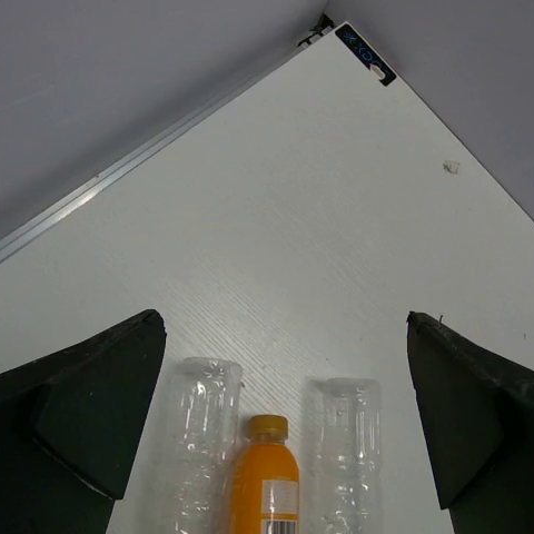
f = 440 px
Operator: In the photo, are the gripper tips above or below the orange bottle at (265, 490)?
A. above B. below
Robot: A.
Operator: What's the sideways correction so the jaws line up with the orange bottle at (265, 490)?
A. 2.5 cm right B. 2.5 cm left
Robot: B.
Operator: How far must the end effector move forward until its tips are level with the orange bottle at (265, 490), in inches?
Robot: 0.4 in
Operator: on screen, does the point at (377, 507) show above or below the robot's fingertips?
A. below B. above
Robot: A.
